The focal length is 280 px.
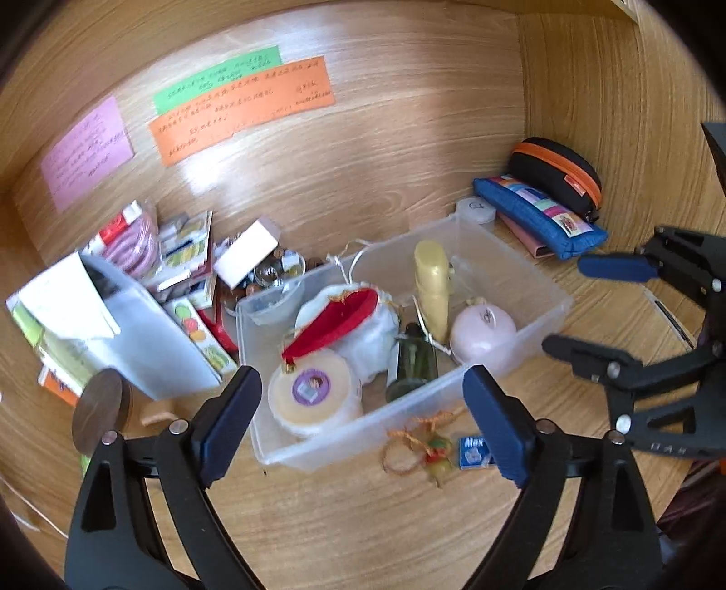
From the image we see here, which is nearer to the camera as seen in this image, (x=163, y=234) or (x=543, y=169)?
(x=163, y=234)

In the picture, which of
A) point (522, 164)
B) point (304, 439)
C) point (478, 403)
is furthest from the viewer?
point (522, 164)

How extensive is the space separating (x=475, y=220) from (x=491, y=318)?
208 millimetres

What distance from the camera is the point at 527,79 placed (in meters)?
0.283

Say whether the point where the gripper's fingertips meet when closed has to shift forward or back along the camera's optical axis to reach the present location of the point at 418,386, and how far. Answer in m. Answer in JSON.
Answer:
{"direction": "forward", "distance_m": 0.058}

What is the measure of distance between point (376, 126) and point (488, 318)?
0.255m

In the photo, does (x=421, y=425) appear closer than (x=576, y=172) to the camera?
Yes

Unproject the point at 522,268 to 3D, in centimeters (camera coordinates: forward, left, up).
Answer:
(21.9, -14.1, 2.2)

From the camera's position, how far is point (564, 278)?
11.34 inches

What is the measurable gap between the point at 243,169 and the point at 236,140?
0.120ft

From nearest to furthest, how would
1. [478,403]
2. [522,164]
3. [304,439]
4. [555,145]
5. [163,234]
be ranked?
[478,403] < [304,439] < [163,234] < [555,145] < [522,164]

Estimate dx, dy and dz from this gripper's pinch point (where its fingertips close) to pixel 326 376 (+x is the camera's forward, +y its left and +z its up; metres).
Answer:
(0.059, 0.026, -0.024)

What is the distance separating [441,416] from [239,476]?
188mm

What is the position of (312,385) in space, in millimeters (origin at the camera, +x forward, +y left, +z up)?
(186, 35, -64)

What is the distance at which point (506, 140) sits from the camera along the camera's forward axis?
36.0 centimetres

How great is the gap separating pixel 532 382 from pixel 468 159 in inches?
12.68

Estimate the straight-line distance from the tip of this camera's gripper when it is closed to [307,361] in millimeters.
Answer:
82

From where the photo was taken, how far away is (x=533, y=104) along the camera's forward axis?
30.4 centimetres

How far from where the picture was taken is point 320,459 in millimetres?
179

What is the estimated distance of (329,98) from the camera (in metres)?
0.258

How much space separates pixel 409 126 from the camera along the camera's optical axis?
31.1 centimetres

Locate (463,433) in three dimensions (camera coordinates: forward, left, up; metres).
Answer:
(0.197, -0.082, -0.114)

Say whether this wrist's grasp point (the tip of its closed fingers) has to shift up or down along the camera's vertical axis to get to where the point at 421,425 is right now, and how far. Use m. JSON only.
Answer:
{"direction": "down", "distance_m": 0.071}

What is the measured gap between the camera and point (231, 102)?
0.220 m

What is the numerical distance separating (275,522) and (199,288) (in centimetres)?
22.3

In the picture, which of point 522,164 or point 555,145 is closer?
point 555,145

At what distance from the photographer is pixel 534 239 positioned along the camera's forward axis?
31.6 cm
